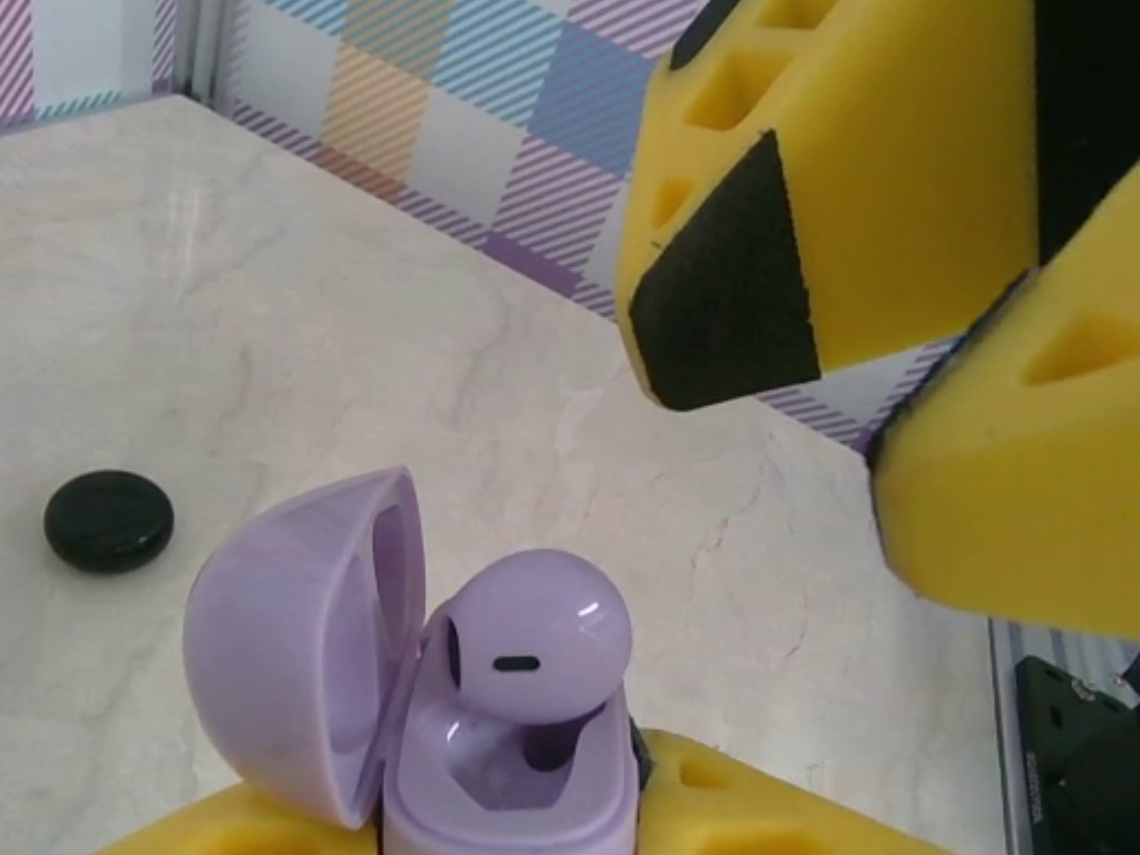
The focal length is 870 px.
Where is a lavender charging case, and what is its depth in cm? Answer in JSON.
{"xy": [325, 695], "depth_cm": 6.1}
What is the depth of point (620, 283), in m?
0.085
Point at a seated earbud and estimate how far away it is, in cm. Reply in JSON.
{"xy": [541, 624], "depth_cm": 7.4}
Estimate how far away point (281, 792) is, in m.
0.064
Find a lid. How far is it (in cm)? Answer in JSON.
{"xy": [305, 611], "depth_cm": 6.3}
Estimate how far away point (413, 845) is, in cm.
6.0
